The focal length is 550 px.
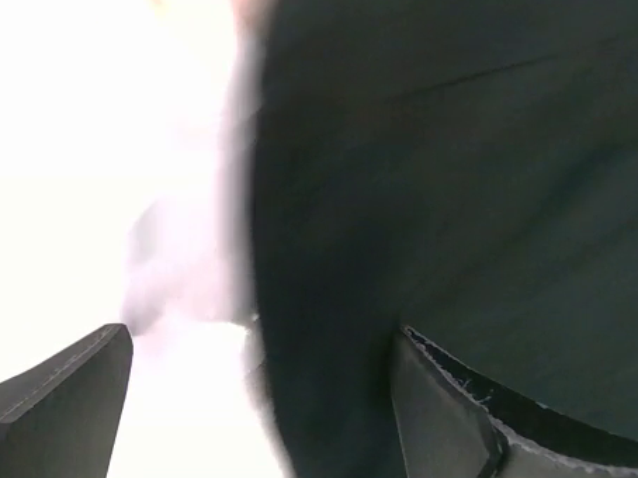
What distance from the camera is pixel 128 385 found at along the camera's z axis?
15.7 centimetres

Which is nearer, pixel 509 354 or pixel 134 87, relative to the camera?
pixel 134 87

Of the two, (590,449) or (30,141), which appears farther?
(30,141)

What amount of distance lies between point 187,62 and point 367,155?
48 millimetres

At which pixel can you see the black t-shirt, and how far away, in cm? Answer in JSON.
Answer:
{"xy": [503, 114], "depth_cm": 12.9}

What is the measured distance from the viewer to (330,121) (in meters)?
0.127

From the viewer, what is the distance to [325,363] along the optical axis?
153 millimetres

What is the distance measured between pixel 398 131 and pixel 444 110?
0.038 feet

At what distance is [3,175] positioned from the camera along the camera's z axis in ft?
0.438

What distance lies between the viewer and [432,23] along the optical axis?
0.124 meters

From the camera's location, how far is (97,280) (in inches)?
5.73

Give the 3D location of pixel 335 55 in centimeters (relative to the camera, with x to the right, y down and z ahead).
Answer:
(0.4, -4.2, 12.6)

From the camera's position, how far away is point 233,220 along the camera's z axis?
0.144 metres

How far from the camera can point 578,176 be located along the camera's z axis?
135 millimetres

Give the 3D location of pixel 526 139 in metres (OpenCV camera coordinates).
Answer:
(0.048, -0.023, 0.131)

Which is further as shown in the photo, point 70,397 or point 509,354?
point 509,354

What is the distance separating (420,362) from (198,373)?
0.072 meters

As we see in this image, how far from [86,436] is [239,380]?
2.18 inches
